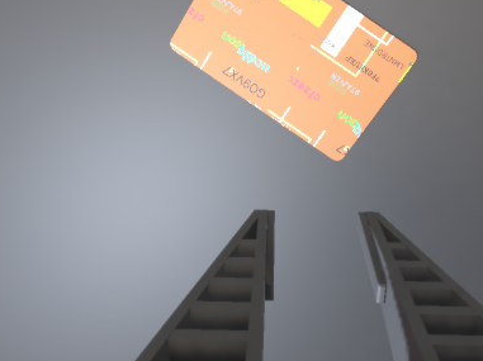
lateral and vertical gripper move to the card: left by 4 mm, up by 20 mm
the spot at (119, 265) vert. offset from the gripper's centerline, wrist cam: down by 84 mm
the card depth (from camera): 216 mm
